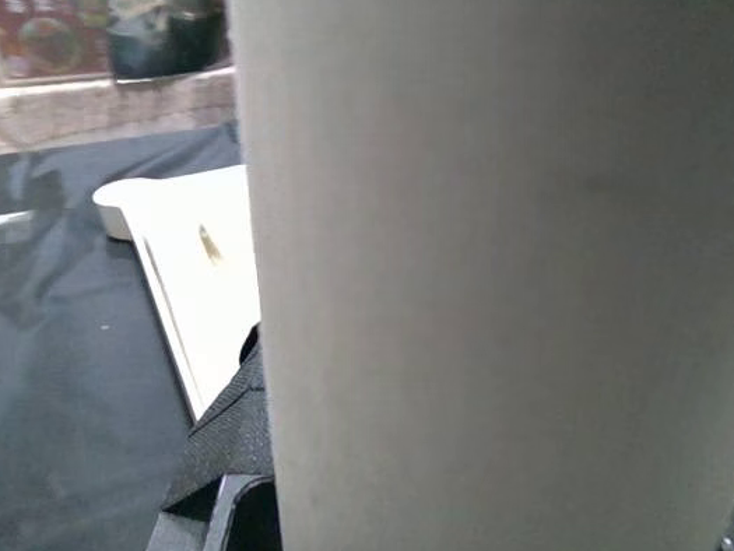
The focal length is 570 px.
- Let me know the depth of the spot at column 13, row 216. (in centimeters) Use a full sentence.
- The spot at column 13, row 216 has a depth from the camera of 44.8 cm.
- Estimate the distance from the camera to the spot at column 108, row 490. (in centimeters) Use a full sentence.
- Along the camera's viewing axis, the spot at column 108, row 490 is 26.2 cm out.
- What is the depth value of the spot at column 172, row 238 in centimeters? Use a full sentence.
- The spot at column 172, row 238 has a depth from the camera of 38.0 cm.
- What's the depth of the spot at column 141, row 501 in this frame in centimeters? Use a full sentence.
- The image puts the spot at column 141, row 501 at a depth of 25.8 cm.
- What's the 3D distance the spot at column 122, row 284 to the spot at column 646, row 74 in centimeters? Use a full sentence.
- In the real scene, the spot at column 122, row 284 and the spot at column 646, row 74 are separated by 39.4 cm, point to point.
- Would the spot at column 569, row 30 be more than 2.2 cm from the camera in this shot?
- Yes
